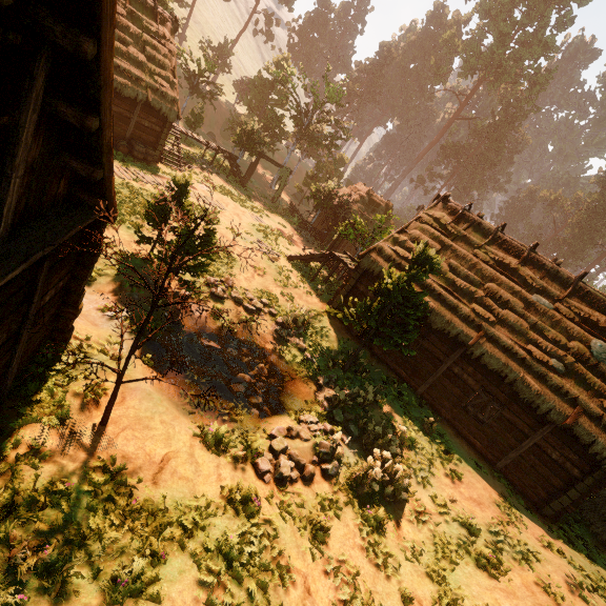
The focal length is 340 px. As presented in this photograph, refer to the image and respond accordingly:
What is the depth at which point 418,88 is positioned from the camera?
2709 inches

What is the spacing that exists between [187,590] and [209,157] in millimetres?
32417

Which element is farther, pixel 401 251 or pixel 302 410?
pixel 401 251

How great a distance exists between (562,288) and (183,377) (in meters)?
16.2

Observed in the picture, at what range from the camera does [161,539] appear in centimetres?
596

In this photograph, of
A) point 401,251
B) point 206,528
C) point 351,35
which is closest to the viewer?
point 206,528

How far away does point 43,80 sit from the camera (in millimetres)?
3577

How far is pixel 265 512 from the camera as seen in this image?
747 cm

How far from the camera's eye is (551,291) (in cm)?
1500

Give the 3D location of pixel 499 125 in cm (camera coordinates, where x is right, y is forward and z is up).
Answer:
(3331, 5883, 3008)

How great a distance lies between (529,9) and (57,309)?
7435cm

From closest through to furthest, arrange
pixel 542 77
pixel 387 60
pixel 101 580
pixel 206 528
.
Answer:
pixel 101 580, pixel 206 528, pixel 542 77, pixel 387 60

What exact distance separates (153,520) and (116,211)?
252 inches

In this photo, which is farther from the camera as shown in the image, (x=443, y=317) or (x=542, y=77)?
(x=542, y=77)

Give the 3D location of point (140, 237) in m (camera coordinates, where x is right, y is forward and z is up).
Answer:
(-5.73, 11.75, 2.30)

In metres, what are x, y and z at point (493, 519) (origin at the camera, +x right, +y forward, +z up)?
(5.96, 10.56, -6.78)

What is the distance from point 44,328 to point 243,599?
6619mm

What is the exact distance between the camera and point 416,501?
10.4 meters

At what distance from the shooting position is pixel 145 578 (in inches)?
209

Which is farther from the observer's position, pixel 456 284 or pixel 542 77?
pixel 542 77

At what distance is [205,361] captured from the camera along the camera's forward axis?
11872mm

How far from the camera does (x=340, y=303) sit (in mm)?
14651

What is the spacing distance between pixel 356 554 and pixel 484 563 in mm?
3625
